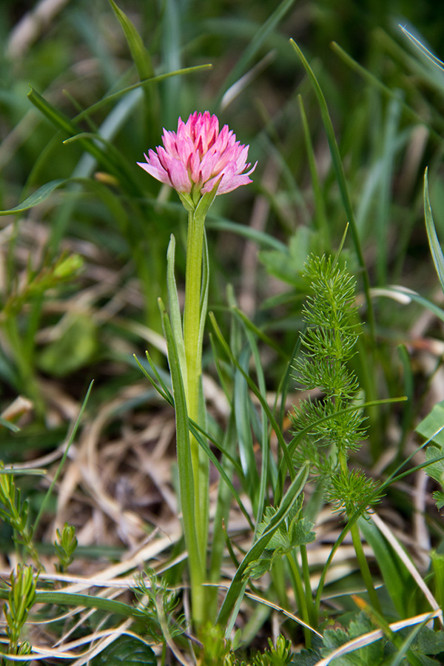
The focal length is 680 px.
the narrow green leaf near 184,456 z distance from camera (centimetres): 13
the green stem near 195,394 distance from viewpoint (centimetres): 13
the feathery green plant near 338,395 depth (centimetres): 13
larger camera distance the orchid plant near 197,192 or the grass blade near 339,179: grass blade
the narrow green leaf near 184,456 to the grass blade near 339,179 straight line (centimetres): 7
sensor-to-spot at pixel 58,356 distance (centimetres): 21
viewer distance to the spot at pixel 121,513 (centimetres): 18
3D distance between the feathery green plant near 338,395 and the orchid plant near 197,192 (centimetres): 5
